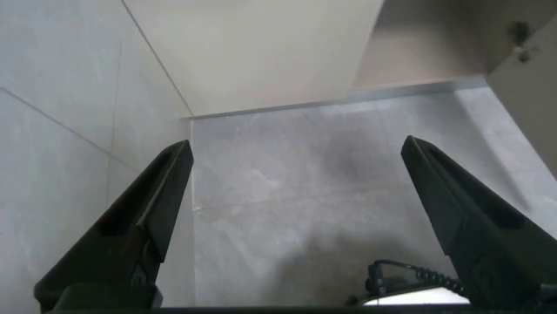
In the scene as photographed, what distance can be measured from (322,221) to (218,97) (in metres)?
0.400

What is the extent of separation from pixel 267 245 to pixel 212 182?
0.215 meters

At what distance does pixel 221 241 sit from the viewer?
2.317 feet

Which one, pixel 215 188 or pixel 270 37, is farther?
pixel 215 188

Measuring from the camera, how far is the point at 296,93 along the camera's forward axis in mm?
591

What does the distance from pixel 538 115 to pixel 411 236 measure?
36.9 cm

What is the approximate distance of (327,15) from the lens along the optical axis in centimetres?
40.3

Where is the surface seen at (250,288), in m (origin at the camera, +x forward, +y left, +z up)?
(0.673, 0.066, -0.302)

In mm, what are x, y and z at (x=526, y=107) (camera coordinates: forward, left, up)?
(568, -501, 107)

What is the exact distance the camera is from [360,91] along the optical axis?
2.184 ft

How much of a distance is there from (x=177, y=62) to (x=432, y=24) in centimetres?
62.3

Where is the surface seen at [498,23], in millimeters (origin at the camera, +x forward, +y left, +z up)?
(604, -473, 293)

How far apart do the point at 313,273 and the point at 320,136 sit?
35.2 centimetres

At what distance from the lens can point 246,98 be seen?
582 millimetres

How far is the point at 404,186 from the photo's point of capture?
759 millimetres

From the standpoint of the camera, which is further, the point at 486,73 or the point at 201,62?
the point at 486,73

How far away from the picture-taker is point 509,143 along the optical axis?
2.488ft

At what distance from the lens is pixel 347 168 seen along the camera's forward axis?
0.767 metres

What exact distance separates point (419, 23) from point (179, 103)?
0.610 metres

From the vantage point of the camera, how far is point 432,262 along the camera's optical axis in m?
0.695
